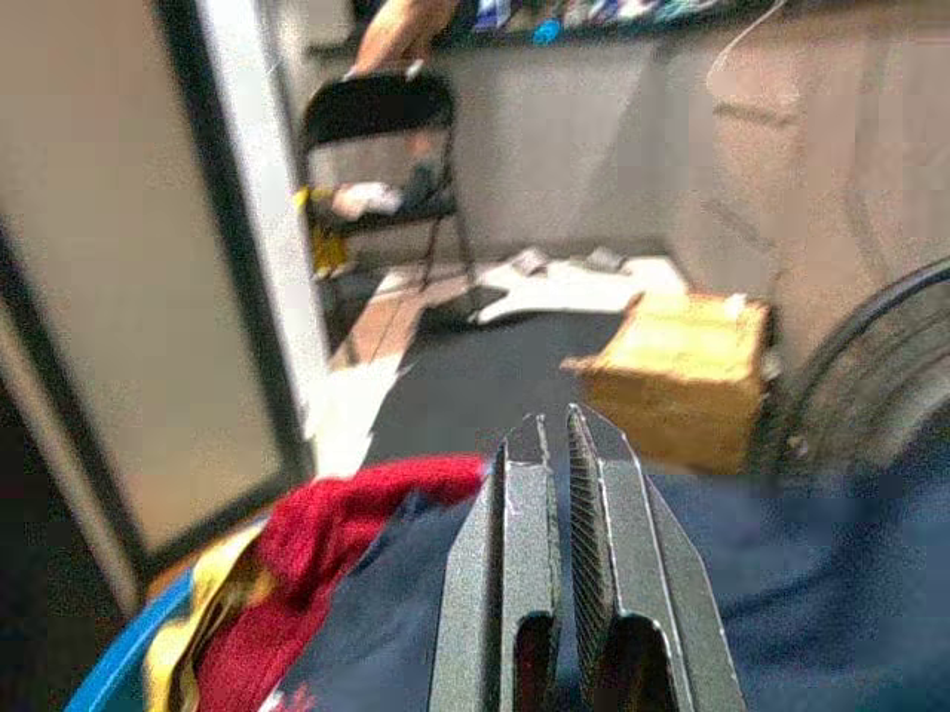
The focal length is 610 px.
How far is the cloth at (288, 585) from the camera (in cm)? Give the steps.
Actual size ≈ 15.3 cm
Edges: (198, 675), (416, 458)
Size in the image = √((416 - 198)² + (675 - 458)²) = 308 px
Distance from the camera = focal length · actual size / size in the image = 610 · 15.3 / 308 = 30.3 cm
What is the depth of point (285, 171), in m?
1.144
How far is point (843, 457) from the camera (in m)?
0.410
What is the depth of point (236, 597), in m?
0.289
